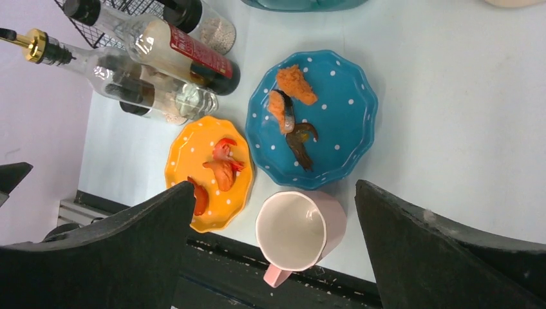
(1) Give the lateral move that would center the gripper on the mug @ (302, 217). Reply in plain English.
Solution: I'd say 0.037 m right.
(2) Looking down the gripper's axis, how far ahead of the tips is the mug @ (302, 217)? Reply in plain English.
Solution: It's 0.092 m.
(3) Identify whether the black cap @ (82, 12) is left or right of the gripper in the image. Reply in plain English.
Solution: Should be left.
